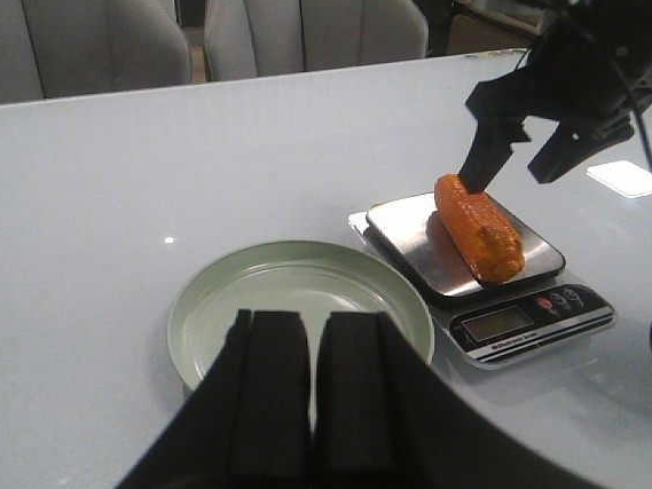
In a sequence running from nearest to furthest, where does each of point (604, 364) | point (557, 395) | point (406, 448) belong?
point (406, 448) < point (557, 395) < point (604, 364)

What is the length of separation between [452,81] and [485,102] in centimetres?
58.3

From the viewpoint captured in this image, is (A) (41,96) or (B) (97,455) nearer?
(B) (97,455)

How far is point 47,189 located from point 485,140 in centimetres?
46.1

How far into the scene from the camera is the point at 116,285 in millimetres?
486

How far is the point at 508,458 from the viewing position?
0.071 m

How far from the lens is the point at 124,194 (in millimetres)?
606

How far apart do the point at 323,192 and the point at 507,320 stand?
0.260 m

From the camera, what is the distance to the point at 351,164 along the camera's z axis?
686mm

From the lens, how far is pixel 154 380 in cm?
40.6

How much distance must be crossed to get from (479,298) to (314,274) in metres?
0.140

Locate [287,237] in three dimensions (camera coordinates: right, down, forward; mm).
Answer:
(-39, -7, 555)

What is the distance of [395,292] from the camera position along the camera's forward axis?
46.6 centimetres

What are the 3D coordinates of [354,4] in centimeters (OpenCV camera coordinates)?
(6.0, -50.7, 116.8)

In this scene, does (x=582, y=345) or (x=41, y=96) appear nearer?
(x=582, y=345)

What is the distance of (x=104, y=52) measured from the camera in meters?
1.003

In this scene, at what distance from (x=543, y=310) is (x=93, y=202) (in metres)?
0.451

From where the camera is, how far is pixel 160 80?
1.009m

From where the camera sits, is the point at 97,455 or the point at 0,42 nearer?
the point at 97,455

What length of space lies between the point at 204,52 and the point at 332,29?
0.305m

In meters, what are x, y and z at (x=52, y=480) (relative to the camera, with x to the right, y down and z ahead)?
(-0.165, 0.142, 0.345)

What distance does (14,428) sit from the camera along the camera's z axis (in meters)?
0.371

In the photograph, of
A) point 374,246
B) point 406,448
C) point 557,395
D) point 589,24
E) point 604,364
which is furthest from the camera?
point 374,246
